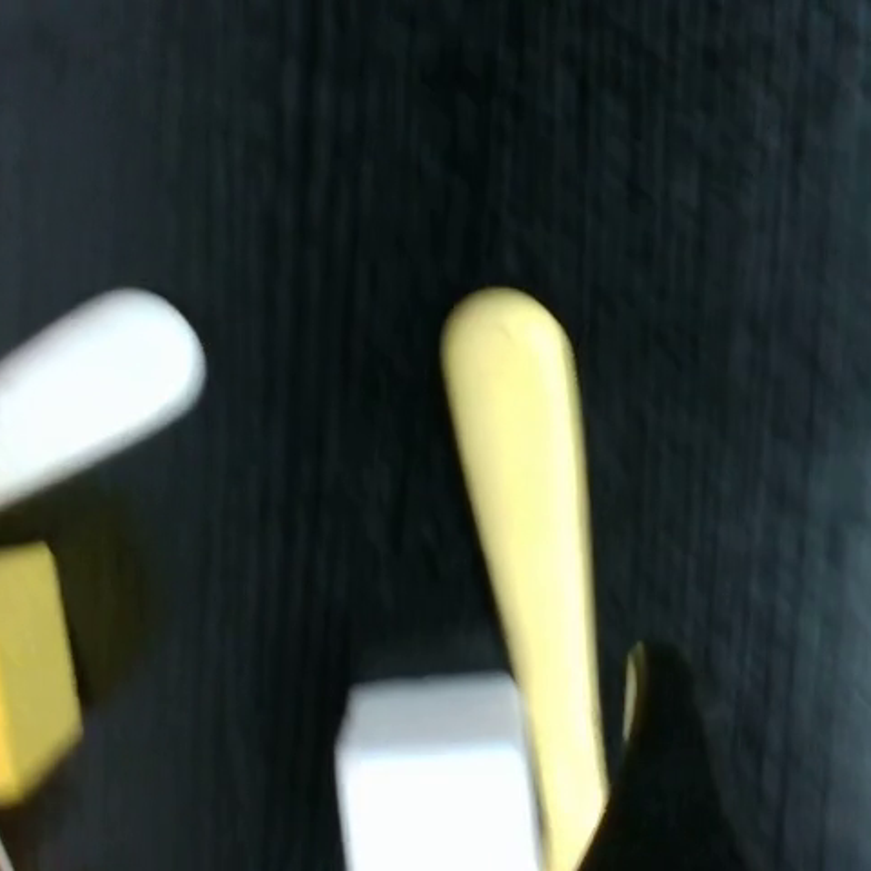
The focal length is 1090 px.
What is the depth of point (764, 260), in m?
0.20
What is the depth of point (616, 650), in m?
0.21
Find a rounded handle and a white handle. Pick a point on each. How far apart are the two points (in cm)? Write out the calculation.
Rounded handle: pixel (510, 416), depth ≈ 19.3 cm
White handle: pixel (80, 391), depth ≈ 19.8 cm
Gap across the image ≈ 7.7 cm
Depth gap = 19.8 − 19.3 = 0.5 cm
Distance = √(gap across the image² + depth gap²) = √(7.7² + 0.5²) = 7.7 cm
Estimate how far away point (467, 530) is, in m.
0.20
